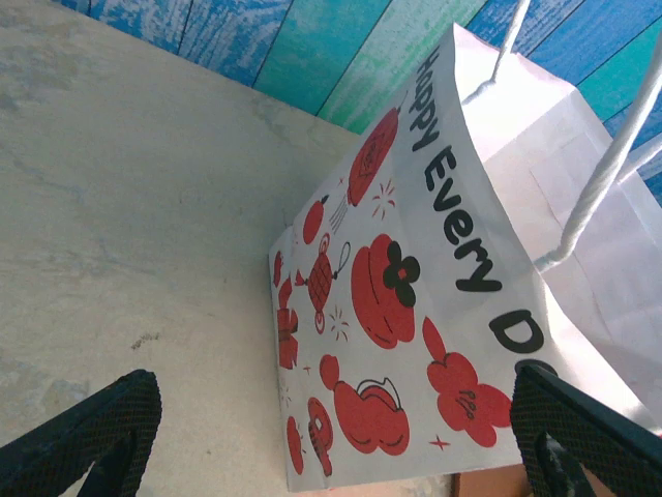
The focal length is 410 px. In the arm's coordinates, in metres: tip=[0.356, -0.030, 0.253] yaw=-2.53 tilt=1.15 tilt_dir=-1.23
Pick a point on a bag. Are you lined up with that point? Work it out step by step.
Bag: at (415, 304)
Spot straight below the gripper: (154, 478)
Gap right in the image ~ 0.064 m
Gap up in the image ~ 0.056 m
Image right, in the arm's axes = (cos(yaw), sin(yaw)) = (cos(-2.53), sin(-2.53)) = (-0.819, -0.574)
Image up, in the arm's axes = (-sin(yaw), cos(yaw)) = (0.574, -0.819)
Move = gap right * image right + gap up * image up = 0.064 * (-0.819, -0.574) + 0.056 * (0.574, -0.819) = (-0.020, -0.083) m
Target = tip + move = (0.356, -0.030) + (-0.020, -0.083) = (0.336, -0.113) m
Length of the move = sqrt((-0.020)**2 + (-0.083)**2) = 0.085 m
Lined up (within 0.02 m)? 0.085 >= 0.02, so no
